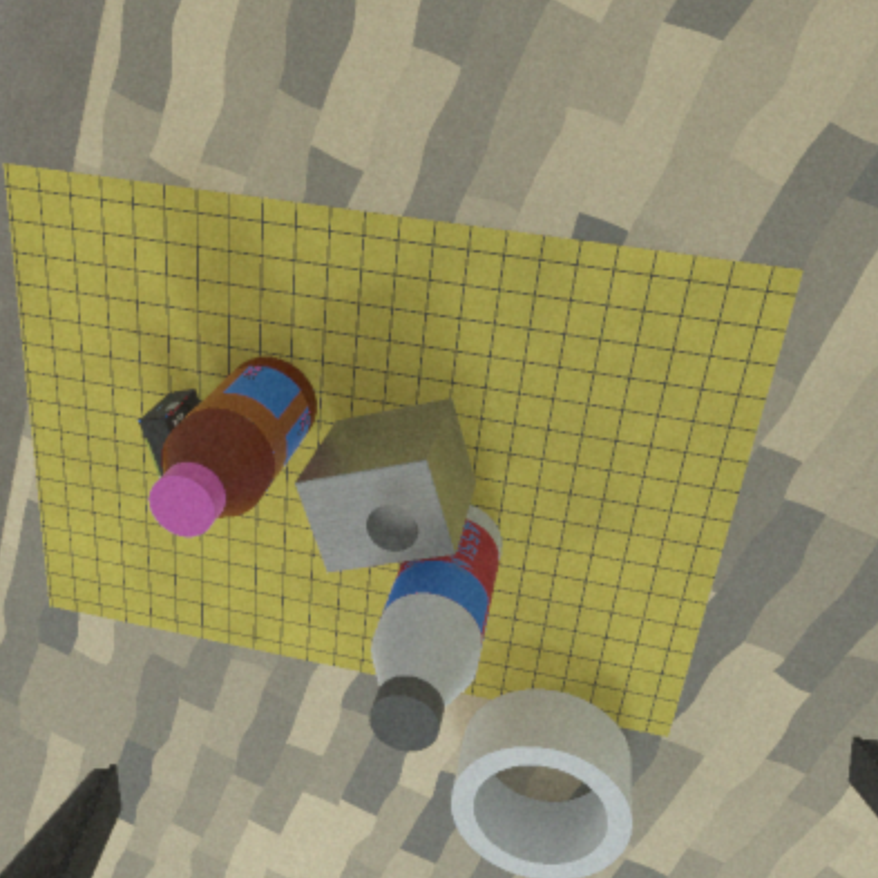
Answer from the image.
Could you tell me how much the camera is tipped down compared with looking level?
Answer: 63°
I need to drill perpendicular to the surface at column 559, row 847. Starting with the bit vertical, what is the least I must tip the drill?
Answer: 90°
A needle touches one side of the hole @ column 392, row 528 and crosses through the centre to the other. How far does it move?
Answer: 25 millimeters
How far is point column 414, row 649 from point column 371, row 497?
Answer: 72 millimeters
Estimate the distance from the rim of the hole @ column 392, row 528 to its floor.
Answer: 13 millimeters
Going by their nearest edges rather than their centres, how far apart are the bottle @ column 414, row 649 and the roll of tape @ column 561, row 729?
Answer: 81 millimeters
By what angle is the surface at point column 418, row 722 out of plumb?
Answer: 90°
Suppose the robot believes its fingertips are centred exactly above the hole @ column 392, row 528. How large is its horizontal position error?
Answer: 156 millimeters
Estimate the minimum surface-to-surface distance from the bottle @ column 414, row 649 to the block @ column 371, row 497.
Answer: 9 millimeters
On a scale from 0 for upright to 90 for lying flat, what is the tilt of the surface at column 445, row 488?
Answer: 1°
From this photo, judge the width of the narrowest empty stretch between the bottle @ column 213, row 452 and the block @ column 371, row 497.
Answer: 11 millimeters
